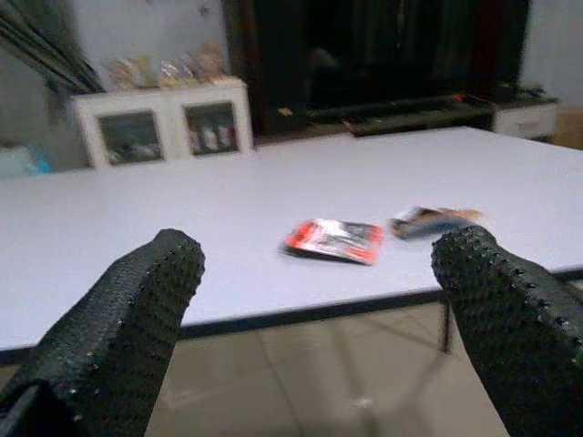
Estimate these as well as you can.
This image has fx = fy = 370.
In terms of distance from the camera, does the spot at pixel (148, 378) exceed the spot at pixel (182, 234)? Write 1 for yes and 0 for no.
0
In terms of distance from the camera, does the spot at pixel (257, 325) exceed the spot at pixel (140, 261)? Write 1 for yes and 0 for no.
1
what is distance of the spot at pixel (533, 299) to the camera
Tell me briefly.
Depth: 67 mm.
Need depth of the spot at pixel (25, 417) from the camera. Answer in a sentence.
It's roughly 53 mm from the lens.
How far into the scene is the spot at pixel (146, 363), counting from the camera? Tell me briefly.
Approximately 70 mm.
